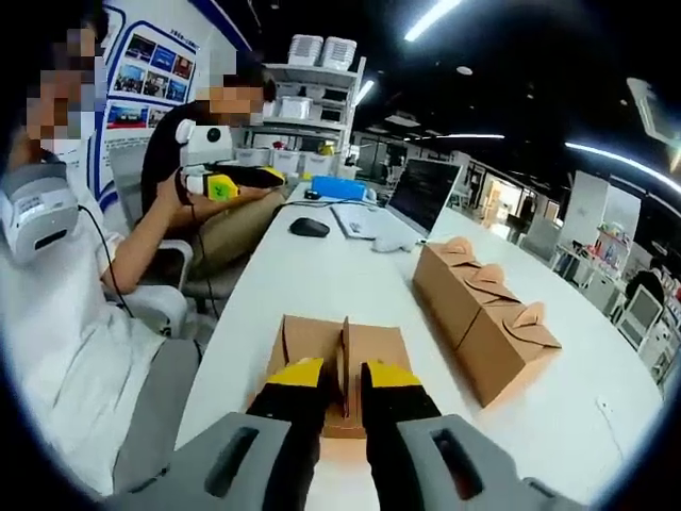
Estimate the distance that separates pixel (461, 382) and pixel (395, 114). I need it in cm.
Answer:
577.6 centimetres
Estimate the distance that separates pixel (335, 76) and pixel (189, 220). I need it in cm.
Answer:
196.4 centimetres
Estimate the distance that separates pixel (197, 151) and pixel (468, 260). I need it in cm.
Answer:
46.3 centimetres
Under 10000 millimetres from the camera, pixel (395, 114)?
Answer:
yes
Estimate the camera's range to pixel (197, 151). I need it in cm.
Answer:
24.7 centimetres
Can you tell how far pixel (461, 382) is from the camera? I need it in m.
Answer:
0.211 metres
